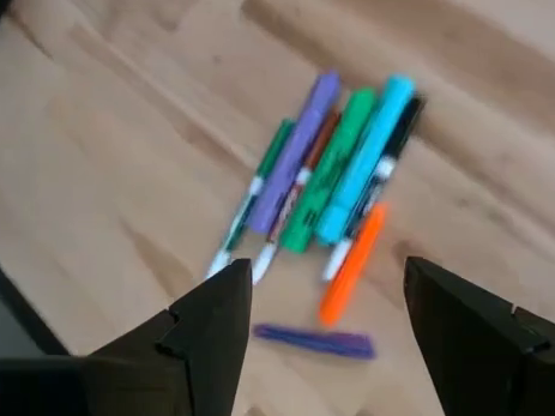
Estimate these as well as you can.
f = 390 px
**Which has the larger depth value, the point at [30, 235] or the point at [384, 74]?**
the point at [30, 235]

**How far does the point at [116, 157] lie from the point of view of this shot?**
roughly 0.34 metres

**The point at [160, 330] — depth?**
roughly 0.07 metres

